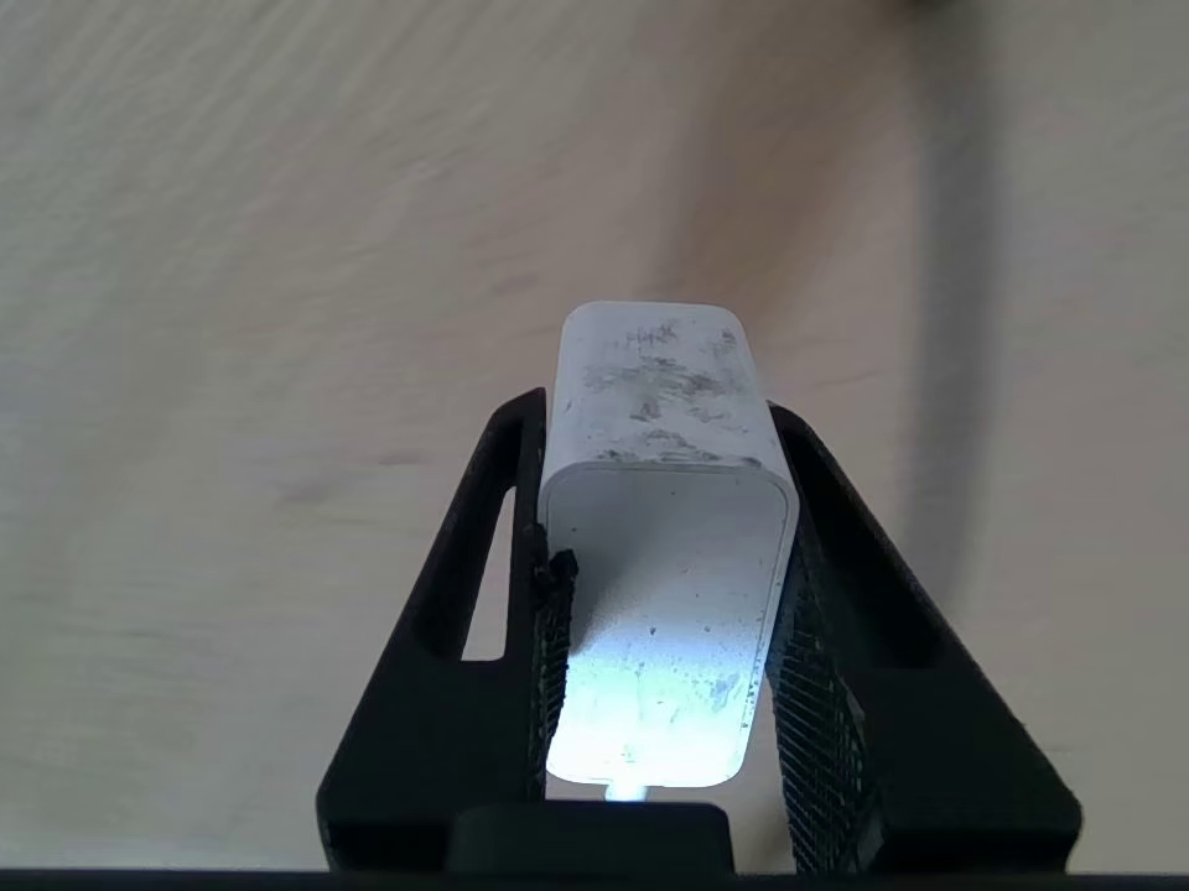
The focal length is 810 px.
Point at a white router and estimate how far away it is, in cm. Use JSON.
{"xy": [668, 493], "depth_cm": 8.9}
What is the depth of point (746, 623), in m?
0.10
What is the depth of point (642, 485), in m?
0.09
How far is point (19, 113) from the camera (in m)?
0.15
